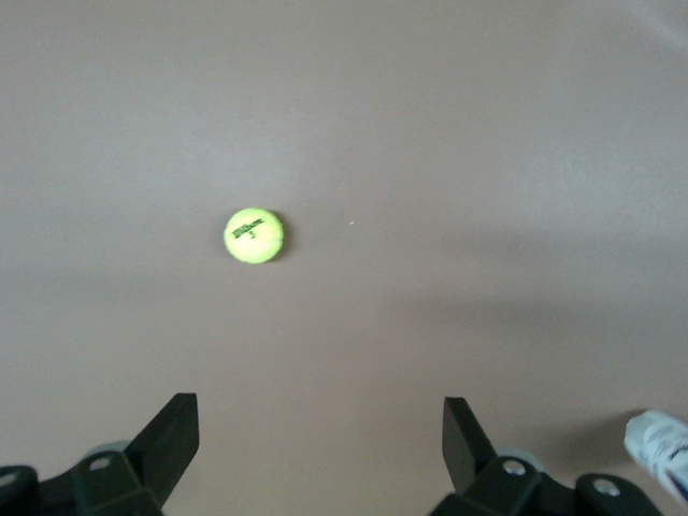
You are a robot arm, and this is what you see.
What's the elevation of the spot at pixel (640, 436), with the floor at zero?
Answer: Roughly 35 mm.
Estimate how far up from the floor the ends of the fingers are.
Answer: Roughly 394 mm.
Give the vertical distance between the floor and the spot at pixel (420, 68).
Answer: Roughly 0 mm.
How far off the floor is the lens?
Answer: Roughly 547 mm.
